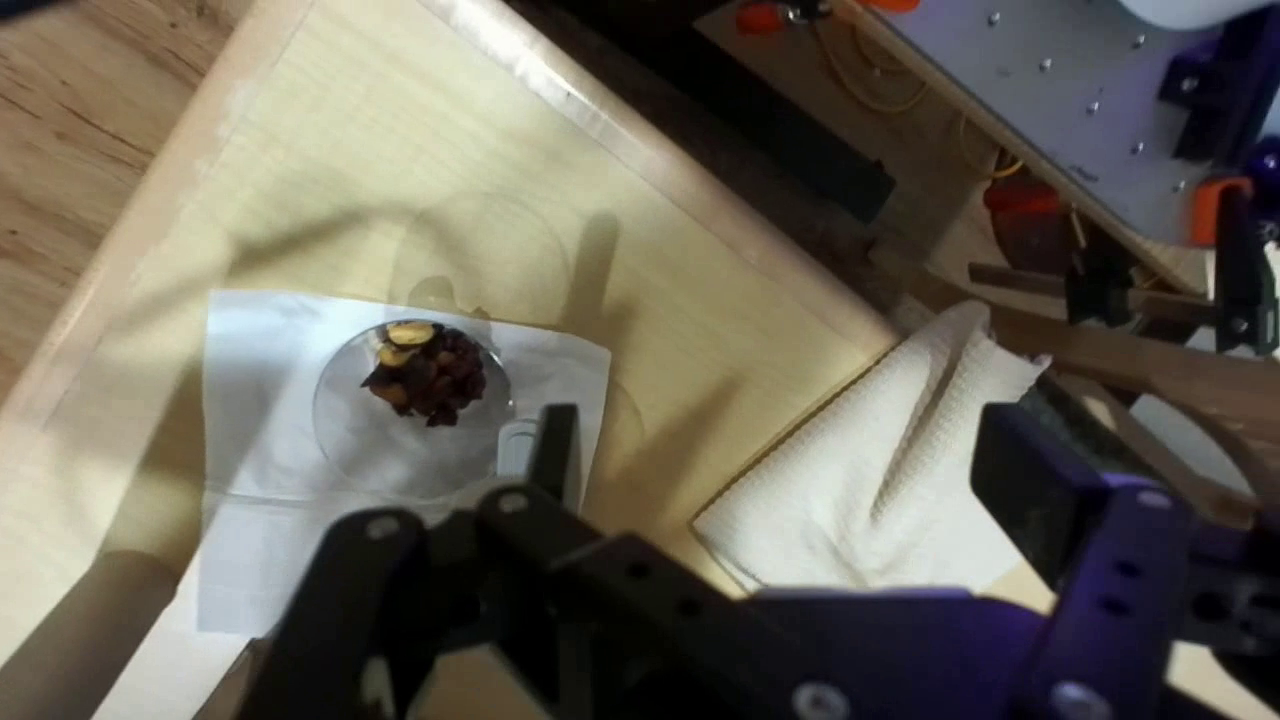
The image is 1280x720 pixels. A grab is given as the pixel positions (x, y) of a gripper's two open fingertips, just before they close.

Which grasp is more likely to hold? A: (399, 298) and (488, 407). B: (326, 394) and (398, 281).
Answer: A

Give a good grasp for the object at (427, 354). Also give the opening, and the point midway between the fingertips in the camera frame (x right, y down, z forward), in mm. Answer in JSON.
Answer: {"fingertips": [[350, 353], [503, 389]], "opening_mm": 80, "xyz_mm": [-114, 5, 388]}

